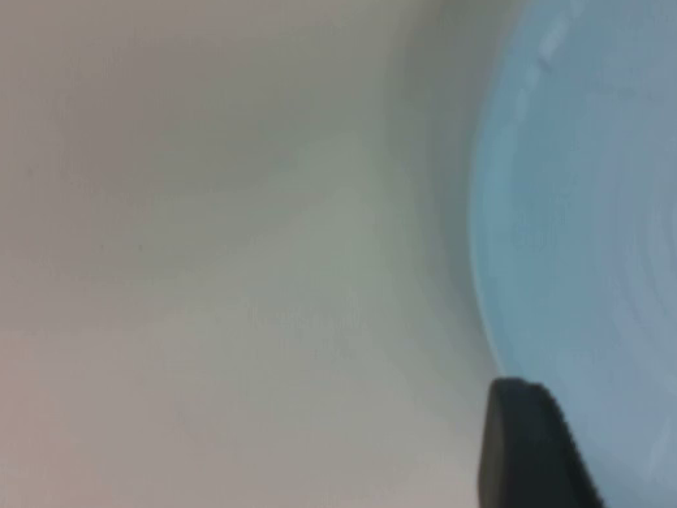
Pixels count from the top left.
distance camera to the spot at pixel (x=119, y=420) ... 0.209 m.
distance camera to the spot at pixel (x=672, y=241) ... 0.217 m.
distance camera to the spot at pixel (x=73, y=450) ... 0.208 m.
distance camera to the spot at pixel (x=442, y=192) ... 0.217 m.
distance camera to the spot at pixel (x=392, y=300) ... 0.215 m.
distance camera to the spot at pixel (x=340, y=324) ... 0.214 m.
